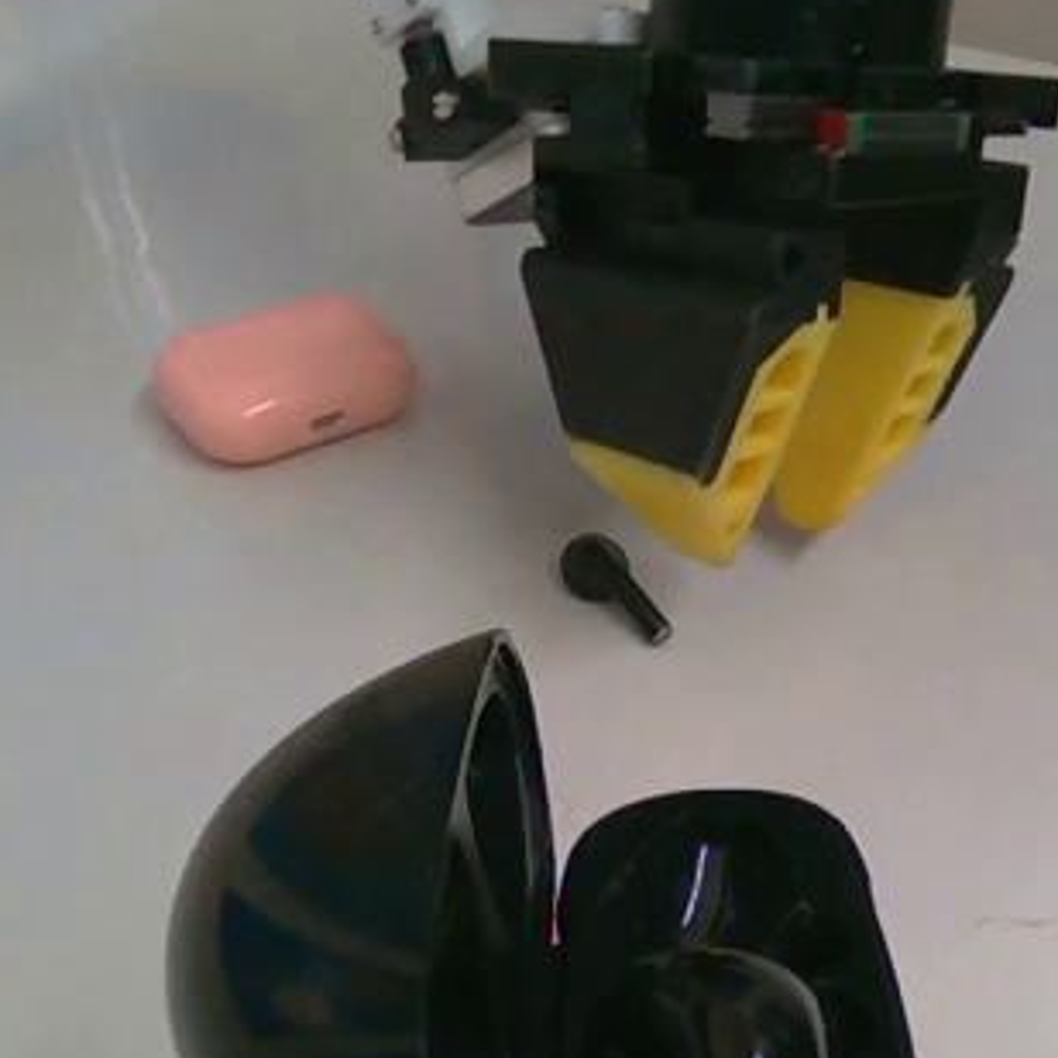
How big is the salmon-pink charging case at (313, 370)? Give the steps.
Actual span ~ 6.0 cm
Edges: (165, 414), (402, 344)
Span in pixels = sqrt((402 - 165)**2 + (414 - 344)**2) = 247 px
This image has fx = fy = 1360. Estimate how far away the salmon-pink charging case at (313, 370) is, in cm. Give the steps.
Distance = focal length * actual span / span in pixels = 1360 * 6.0 / 247 = 33.0 cm
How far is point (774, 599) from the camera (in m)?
0.313
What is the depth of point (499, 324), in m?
0.384
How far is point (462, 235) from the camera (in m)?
0.418
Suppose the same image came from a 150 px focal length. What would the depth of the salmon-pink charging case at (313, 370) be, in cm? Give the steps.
Distance = focal length * actual span / span in pixels = 150 * 6.0 / 247 = 3.6 cm
